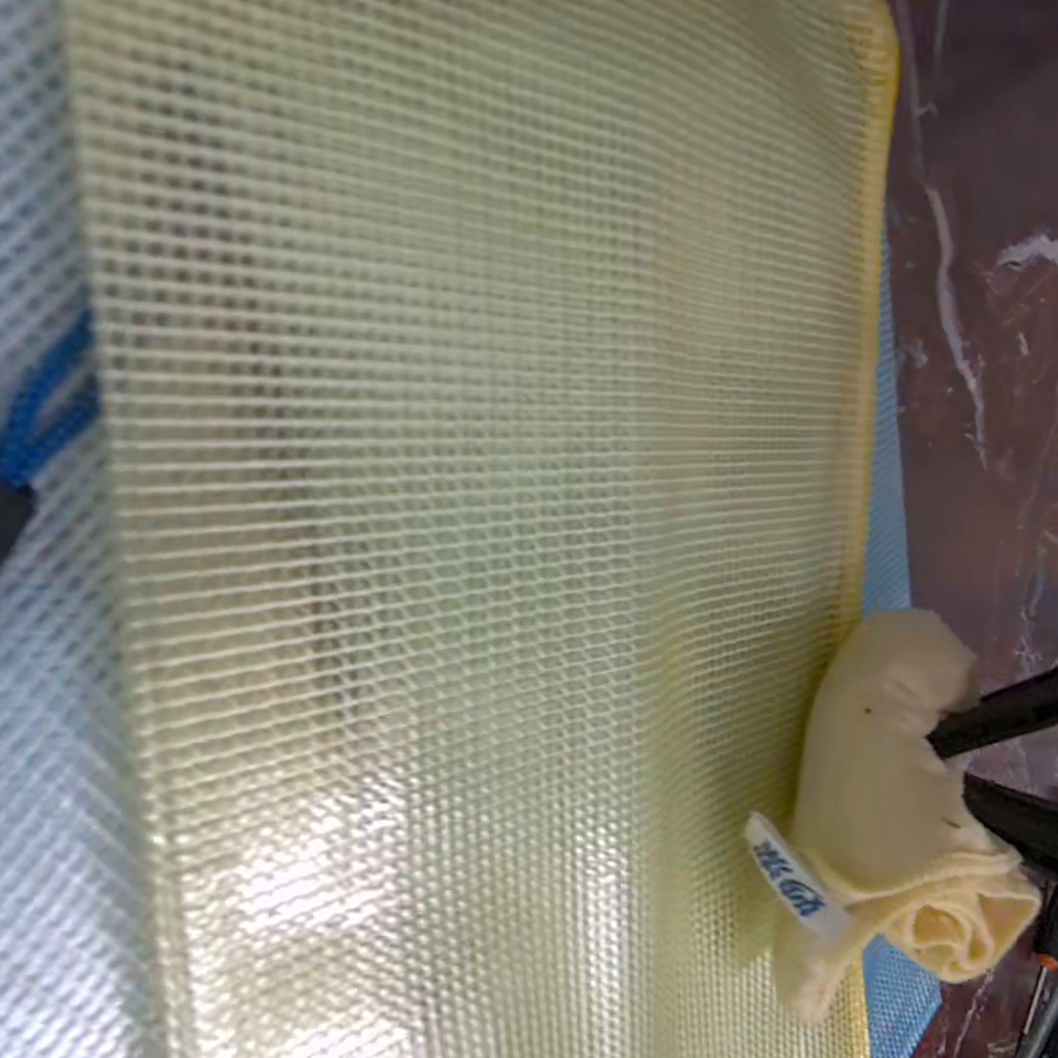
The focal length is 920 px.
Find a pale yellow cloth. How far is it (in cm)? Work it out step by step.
Position in the image: (907, 858)
Endpoints: (831, 661), (912, 958)
Span in pixels = sqrt((912 - 831)^2 + (958 - 661)^2) = 308 px
True span ≈ 7.9 cm
Distance from the camera = focal length * true span / span in pixels = 920 * 7.9 / 308 = 23.6 cm
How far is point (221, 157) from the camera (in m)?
0.137
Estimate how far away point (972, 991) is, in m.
0.420
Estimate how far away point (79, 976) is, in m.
0.136
